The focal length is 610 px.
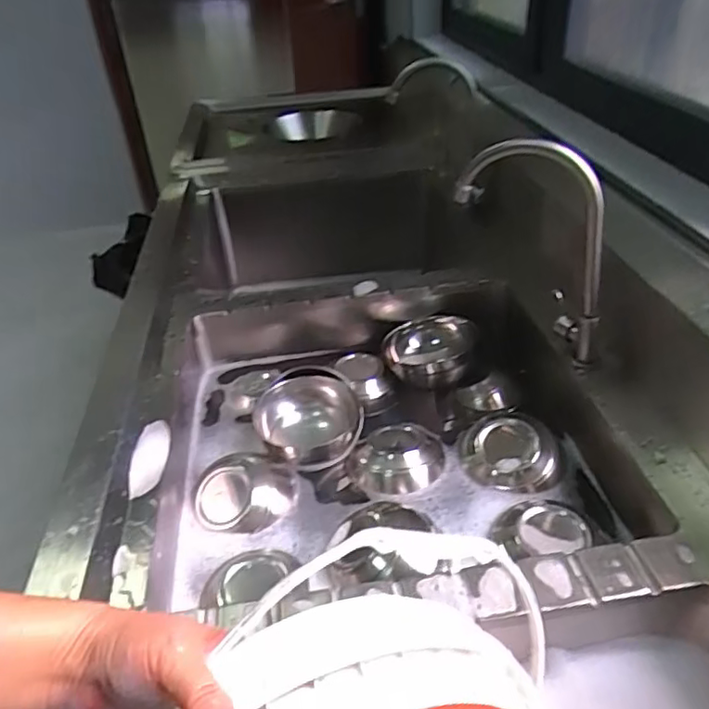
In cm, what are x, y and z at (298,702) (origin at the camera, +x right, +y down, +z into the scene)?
(-2.8, 17.3, 30.0)

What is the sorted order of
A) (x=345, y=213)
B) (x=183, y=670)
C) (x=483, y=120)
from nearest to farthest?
1. (x=183, y=670)
2. (x=483, y=120)
3. (x=345, y=213)

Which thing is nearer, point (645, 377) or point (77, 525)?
point (77, 525)

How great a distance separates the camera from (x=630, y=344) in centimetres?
80.5

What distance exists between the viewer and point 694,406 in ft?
2.728

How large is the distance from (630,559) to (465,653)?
11.24 inches

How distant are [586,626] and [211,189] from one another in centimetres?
118.0

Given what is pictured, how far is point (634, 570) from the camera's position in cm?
54.8

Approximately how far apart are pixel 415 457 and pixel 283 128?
4.803 feet

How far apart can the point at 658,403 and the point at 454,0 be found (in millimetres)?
1377

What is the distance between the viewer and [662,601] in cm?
54.0

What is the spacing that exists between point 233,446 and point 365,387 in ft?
0.705

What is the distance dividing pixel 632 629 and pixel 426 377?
0.430 metres

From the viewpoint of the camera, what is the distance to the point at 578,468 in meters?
0.774

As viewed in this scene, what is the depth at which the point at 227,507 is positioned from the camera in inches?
29.69

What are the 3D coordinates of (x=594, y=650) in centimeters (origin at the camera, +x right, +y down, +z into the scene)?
(22.8, 28.1, 57.4)

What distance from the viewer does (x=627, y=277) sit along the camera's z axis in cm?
77.5

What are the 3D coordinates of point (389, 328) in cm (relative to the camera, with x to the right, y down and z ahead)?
(5.8, -4.4, 101.7)

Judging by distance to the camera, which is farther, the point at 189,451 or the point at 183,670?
the point at 189,451

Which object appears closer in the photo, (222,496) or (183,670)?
(183,670)

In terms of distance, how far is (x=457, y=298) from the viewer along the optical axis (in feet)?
3.348

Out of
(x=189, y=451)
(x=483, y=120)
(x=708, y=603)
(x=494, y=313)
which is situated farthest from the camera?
(x=483, y=120)

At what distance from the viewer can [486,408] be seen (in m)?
0.889
